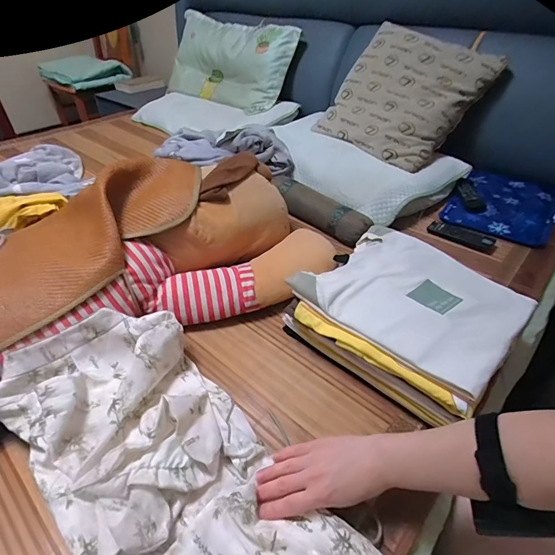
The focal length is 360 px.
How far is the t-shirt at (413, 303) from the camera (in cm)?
58.9
